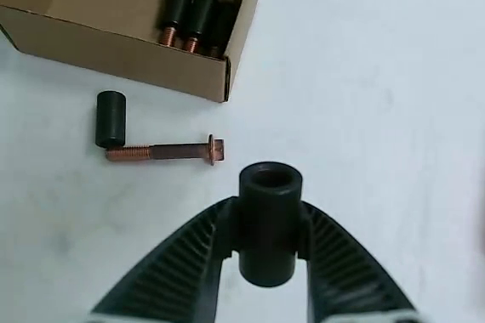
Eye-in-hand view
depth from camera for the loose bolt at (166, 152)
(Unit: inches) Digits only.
9.6
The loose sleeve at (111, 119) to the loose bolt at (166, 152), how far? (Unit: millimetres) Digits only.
39
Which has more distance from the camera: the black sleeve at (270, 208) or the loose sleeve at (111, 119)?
loose sleeve
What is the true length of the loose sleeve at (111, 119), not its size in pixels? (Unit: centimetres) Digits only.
3.7
